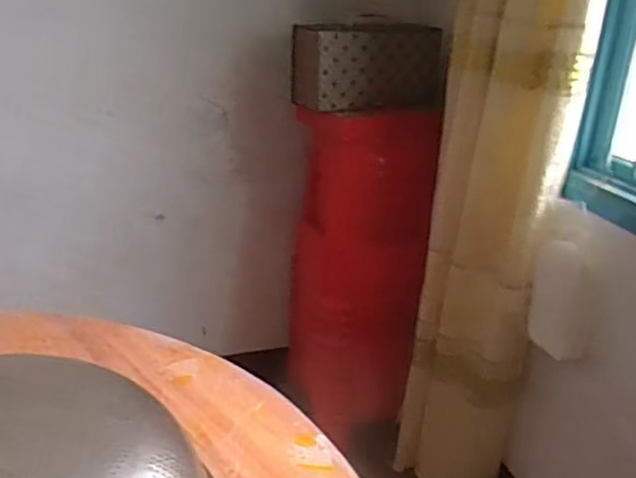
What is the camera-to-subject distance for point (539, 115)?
1.377m

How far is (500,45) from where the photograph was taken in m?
1.398

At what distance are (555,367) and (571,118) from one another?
0.581m

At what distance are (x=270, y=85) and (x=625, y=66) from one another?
3.418ft

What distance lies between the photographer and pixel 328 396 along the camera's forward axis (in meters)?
1.898

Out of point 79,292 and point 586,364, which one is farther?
point 79,292

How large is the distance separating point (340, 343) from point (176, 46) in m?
0.996

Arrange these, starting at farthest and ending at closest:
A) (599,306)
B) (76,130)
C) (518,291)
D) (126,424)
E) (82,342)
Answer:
(76,130) > (518,291) > (599,306) > (82,342) > (126,424)

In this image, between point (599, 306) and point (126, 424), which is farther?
point (599, 306)

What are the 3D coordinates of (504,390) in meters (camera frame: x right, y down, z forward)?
(0.478, 0.388, 1.651)

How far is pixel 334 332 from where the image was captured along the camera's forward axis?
1.877 meters

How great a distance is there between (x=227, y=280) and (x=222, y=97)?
1.941ft

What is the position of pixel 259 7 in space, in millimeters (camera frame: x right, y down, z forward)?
(-174, -685, 1907)

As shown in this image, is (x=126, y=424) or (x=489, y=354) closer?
(x=126, y=424)

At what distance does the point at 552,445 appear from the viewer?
160.7 cm

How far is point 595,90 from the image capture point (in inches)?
55.95

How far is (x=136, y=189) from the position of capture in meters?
1.969

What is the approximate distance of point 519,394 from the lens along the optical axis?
1.659m

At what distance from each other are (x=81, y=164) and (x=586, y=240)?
1.407 m

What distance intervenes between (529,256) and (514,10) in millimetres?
539

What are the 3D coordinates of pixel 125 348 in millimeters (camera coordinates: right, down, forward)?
(-365, 207, 1222)

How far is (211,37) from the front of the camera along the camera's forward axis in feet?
6.325

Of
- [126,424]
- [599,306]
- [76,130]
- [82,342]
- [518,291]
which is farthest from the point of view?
[76,130]
